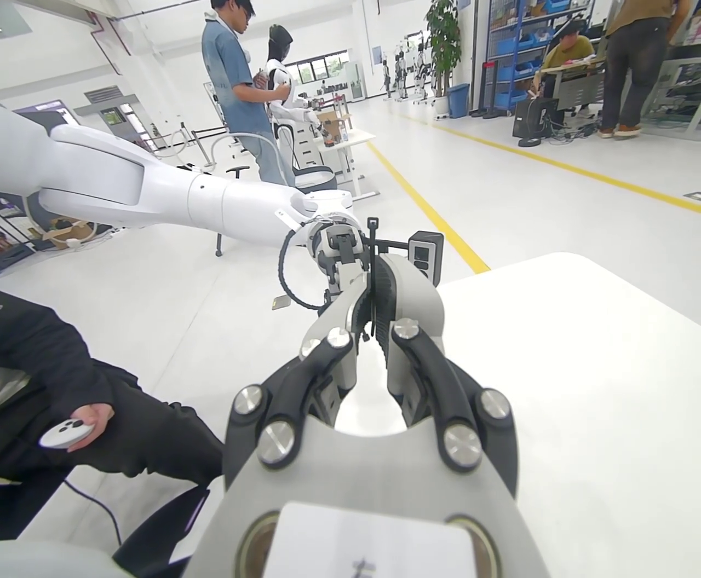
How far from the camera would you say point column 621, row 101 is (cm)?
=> about 253.3 cm
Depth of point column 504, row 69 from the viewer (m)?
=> about 3.877 m
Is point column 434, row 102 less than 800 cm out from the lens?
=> yep
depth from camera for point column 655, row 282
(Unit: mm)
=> about 1219 mm
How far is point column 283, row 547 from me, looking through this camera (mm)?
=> about 43 mm
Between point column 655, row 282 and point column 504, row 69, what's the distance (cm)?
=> about 425.1 cm
